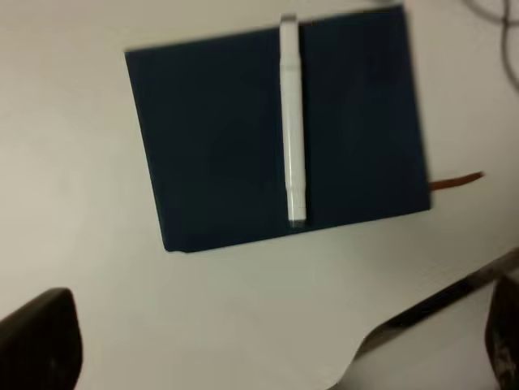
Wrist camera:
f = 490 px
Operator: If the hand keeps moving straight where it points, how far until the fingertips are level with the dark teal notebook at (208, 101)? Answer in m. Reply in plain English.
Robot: The remaining forward travel before the fingers are even with the dark teal notebook at (208, 101) is 0.276 metres.
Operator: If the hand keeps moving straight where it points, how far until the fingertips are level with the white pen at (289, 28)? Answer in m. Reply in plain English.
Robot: The remaining forward travel before the fingers are even with the white pen at (289, 28) is 0.292 metres.
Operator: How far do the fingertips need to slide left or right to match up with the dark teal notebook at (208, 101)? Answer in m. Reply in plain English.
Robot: To be in line with the dark teal notebook at (208, 101), the fingertips should slide 0.045 metres to the left.
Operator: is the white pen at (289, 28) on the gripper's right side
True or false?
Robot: true
